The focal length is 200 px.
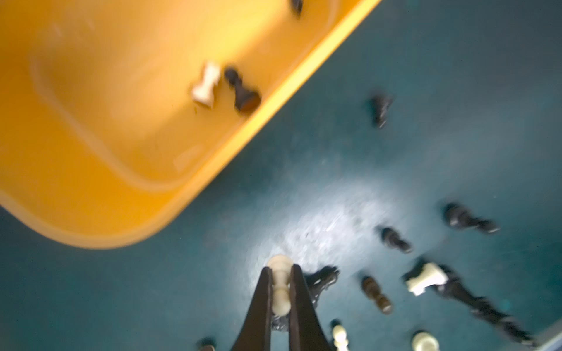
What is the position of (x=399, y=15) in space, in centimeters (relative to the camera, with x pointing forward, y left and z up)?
(16.5, -10.1, 12.2)

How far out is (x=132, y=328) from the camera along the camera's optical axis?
0.167 m

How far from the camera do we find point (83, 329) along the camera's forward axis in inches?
6.44

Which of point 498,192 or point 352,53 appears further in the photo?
point 498,192

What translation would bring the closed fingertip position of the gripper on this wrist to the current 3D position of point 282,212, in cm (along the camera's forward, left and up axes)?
(7.4, -0.3, 1.7)

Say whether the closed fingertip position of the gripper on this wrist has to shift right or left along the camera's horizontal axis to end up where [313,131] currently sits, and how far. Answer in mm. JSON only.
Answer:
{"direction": "right", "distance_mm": 29}

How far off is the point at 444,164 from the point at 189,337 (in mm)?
268

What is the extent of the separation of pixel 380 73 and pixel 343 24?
0.089m

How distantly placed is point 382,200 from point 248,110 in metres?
0.137

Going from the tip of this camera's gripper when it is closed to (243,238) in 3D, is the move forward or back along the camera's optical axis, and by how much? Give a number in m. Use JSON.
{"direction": "forward", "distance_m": 0.073}

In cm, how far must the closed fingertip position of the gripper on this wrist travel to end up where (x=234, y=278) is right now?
9.2

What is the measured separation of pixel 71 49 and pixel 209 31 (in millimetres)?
100

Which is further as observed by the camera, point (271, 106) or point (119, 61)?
point (119, 61)

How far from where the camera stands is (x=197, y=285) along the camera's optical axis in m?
0.168

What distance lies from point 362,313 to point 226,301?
0.412 feet

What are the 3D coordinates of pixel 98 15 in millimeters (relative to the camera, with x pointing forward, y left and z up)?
(144, 132, 107)

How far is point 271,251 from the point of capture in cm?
17.1

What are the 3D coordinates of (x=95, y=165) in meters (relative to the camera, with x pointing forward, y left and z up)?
(0.140, 0.131, 0.004)

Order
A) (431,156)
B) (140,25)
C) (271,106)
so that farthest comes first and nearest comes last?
(431,156)
(140,25)
(271,106)

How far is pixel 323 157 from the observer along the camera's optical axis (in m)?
0.169

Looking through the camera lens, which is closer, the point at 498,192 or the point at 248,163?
the point at 248,163

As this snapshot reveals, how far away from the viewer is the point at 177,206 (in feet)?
0.322

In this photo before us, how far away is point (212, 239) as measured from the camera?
167 millimetres

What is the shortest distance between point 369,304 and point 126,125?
0.253 meters

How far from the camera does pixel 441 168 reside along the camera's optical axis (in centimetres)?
17.8

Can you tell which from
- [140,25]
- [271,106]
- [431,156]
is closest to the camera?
[271,106]

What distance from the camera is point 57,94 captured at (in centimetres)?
14.4
